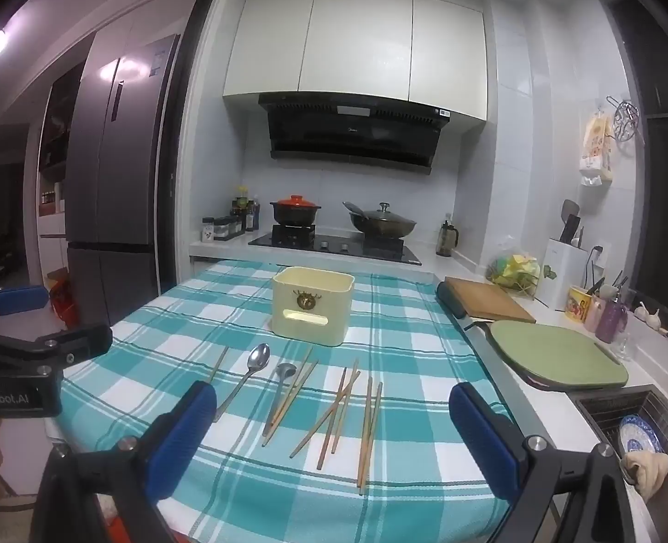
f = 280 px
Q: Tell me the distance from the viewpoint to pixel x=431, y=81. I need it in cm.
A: Roughly 102.4 centimeters.
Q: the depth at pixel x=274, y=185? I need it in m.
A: It's 1.583 meters away.
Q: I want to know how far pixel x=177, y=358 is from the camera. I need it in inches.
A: Roughly 17.8 inches from the viewpoint.
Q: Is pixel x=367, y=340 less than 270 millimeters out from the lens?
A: nope
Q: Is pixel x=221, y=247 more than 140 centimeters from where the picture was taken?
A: nope
